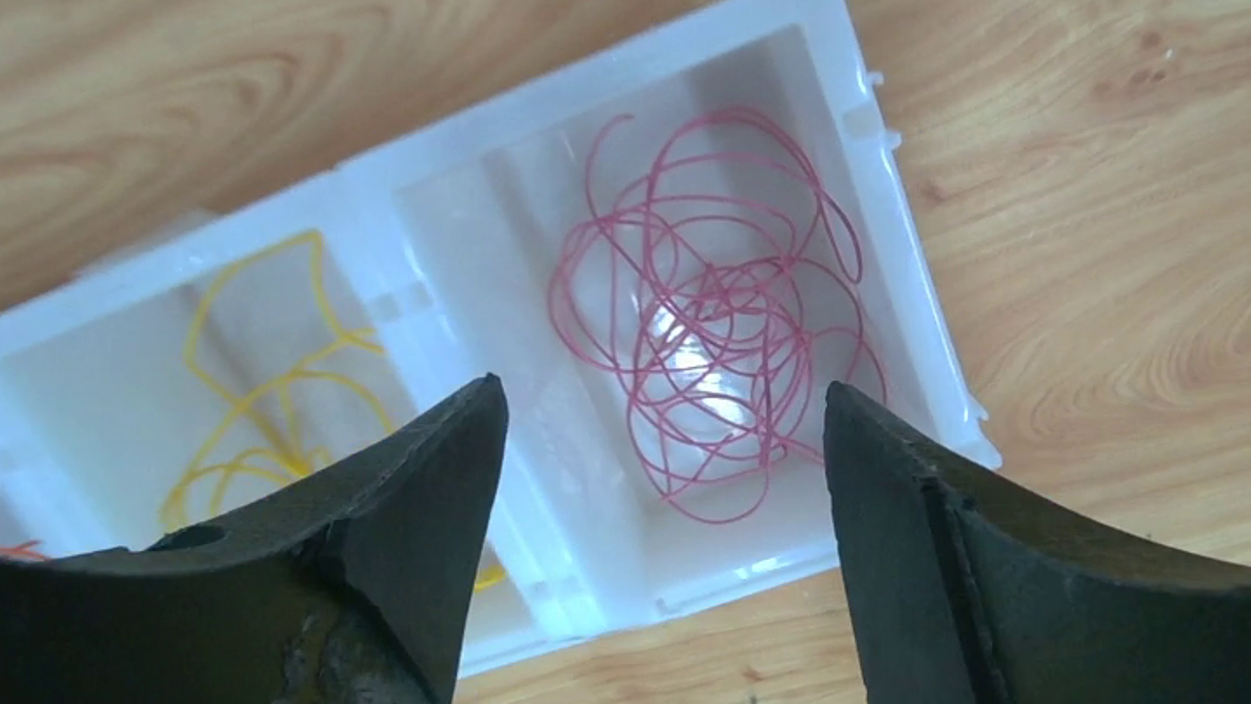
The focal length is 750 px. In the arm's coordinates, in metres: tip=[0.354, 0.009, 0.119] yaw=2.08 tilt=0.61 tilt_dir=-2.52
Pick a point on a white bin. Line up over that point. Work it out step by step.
White bin: pixel (442, 214)
Spot straight below the gripper: (688, 267)
Gap right in the image ~ -0.056 m
Gap up in the image ~ 0.029 m
Image right, in the arm's axes = (cos(yaw), sin(yaw)) = (cos(2.08), sin(2.08)) = (-0.487, 0.873)
Image up, in the arm's axes = (-sin(yaw), cos(yaw)) = (-0.873, -0.487)
Move = gap right * image right + gap up * image up = -0.056 * (-0.487, 0.873) + 0.029 * (-0.873, -0.487) = (0.002, -0.063) m
Target = tip + move = (0.354, 0.009) + (0.002, -0.063) = (0.356, -0.054) m
Length of the move = sqrt(0.002**2 + (-0.063)**2) = 0.063 m
Already lined up (within 0.02 m)? 0.063 >= 0.02, so no
